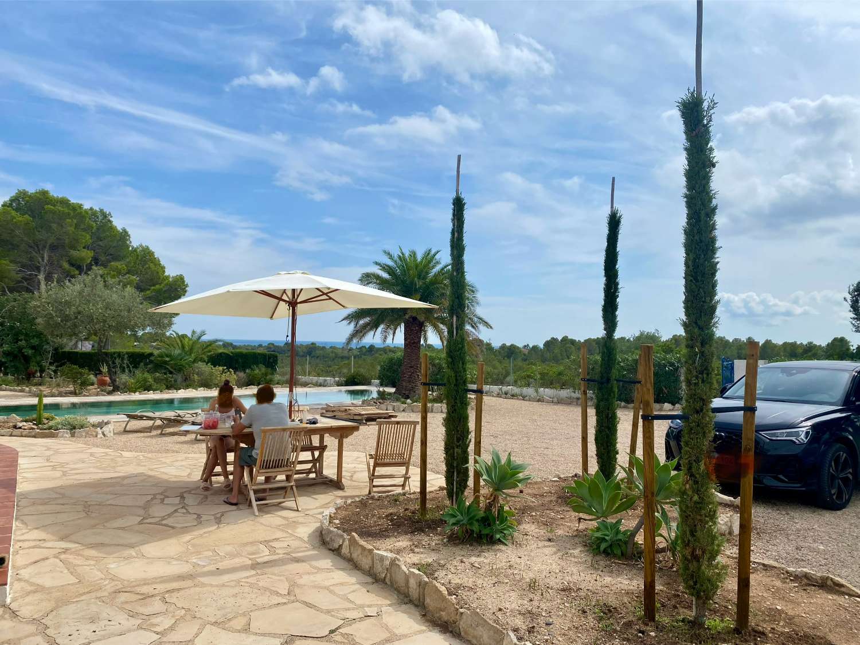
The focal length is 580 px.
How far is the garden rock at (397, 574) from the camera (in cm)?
371.5
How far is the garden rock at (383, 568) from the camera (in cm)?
389.6
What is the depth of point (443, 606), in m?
3.28
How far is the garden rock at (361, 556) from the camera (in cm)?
413.7
